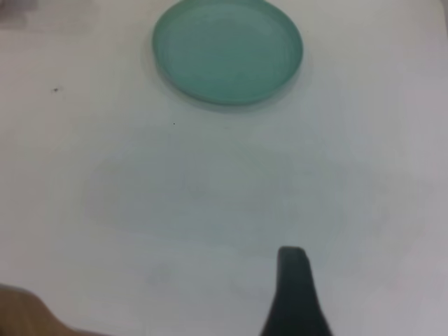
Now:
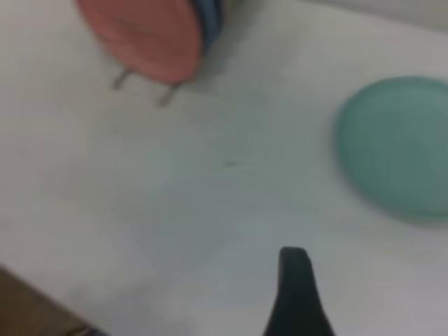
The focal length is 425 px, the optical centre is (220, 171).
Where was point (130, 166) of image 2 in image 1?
out of view
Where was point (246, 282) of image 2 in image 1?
[94, 185]
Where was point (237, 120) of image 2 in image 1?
[60, 50]
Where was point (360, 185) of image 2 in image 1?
[183, 89]
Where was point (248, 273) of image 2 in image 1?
[95, 178]
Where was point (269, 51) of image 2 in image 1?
out of view
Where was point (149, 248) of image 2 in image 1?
out of view
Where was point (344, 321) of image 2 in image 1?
[186, 195]
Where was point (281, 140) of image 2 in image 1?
[107, 62]
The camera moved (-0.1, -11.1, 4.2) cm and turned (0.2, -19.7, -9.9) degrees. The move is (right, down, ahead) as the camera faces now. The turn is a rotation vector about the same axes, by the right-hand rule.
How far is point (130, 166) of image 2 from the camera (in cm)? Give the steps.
Same point in image 1: out of view, so can't triangulate
Estimated depth ≈ 55.8 cm
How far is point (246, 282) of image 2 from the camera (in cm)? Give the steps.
Same point in image 1: (94, 185)
Lens distortion: small
Without the rotation = (94, 185) rotated by (-0.2, 19.7, 9.9) degrees = (242, 177)
Parallax in y = 177 − 282 = -105 px
Pixels from centre = 177 − 171 = 6 px
Depth = (focal length × move down − pixels from centre × move ahead) ÷ parallax = (425 × (-11.1) − 6 × 4.2) ÷ (-105) = (-4717.5 − 25.2) ÷ (-105) = -4742.7 ÷ (-105) = 45.2 cm
